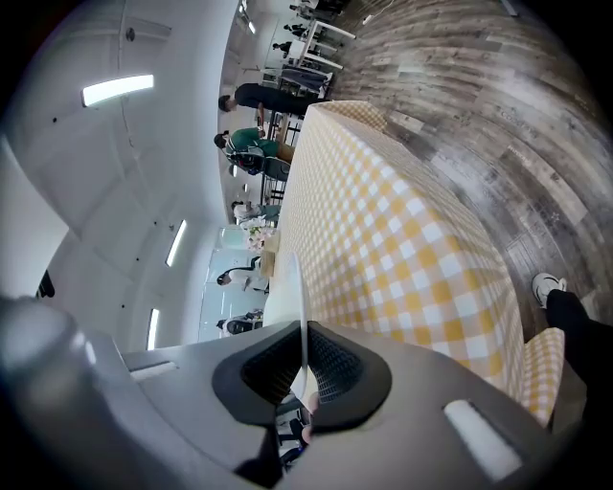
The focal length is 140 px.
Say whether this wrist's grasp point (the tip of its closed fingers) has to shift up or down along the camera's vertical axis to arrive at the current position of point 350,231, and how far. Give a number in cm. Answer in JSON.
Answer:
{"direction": "up", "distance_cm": 7.1}

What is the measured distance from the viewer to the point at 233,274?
2248 mm

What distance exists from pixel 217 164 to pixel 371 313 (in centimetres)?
414.7

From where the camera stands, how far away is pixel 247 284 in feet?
7.698

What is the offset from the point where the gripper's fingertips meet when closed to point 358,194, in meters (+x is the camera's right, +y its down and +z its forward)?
(0.059, -0.107, 0.030)

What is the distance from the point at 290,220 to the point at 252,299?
352.3 centimetres

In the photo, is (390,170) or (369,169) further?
(369,169)

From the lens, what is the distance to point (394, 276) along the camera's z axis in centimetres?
9.1

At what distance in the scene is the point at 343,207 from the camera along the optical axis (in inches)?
6.47

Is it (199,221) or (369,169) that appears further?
(199,221)

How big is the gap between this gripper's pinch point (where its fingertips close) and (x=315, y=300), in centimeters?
12.0

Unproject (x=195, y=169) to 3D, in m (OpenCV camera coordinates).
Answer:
(-2.781, -1.971, 2.835)

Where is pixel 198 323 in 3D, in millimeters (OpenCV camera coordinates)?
(-2546, 1780, 2709)

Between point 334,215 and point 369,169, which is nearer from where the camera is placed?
point 369,169

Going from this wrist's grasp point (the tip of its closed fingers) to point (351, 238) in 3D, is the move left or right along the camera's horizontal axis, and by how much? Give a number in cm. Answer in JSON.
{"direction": "right", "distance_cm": 5.2}

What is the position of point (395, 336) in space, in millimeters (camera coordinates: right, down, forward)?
(60, 60, 81)

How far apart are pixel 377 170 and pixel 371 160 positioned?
18mm

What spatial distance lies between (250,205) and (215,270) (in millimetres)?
2151

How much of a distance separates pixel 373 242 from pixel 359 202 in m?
0.046

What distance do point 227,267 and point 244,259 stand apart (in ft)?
1.744

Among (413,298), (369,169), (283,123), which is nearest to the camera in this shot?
(413,298)

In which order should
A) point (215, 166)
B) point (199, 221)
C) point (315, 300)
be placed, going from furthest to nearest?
point (199, 221) → point (215, 166) → point (315, 300)

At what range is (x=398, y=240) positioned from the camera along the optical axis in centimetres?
8.9

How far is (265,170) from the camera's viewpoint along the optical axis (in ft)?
5.400

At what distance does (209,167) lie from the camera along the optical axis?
2.920m

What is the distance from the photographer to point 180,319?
2563mm

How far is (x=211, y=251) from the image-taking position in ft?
12.388
